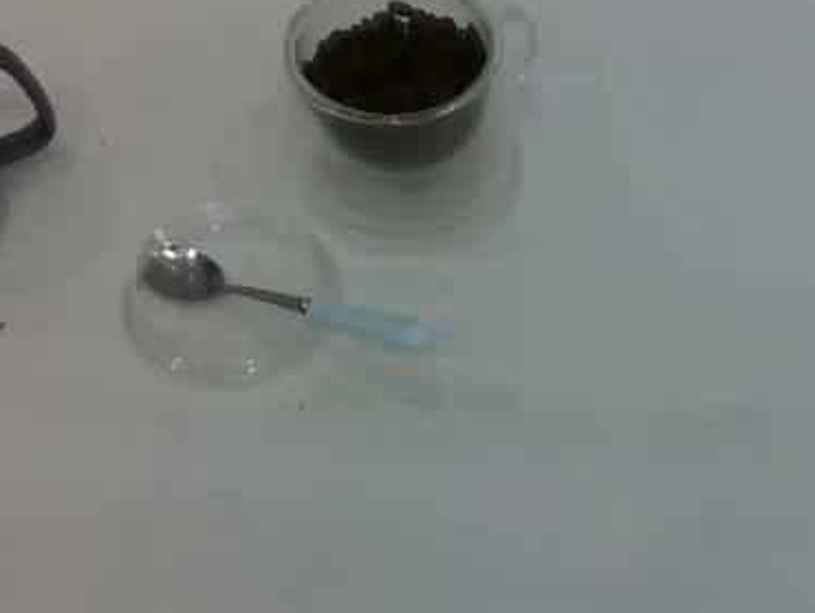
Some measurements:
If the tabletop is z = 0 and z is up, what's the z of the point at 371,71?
5.5 centimetres
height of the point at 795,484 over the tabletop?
0.0 centimetres
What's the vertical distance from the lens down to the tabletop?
46.1 centimetres
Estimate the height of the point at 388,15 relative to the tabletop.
6.4 centimetres
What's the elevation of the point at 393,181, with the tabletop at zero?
2.5 centimetres
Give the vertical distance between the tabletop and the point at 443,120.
6.7 centimetres
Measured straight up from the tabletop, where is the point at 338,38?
6.4 centimetres
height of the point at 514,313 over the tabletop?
0.0 centimetres
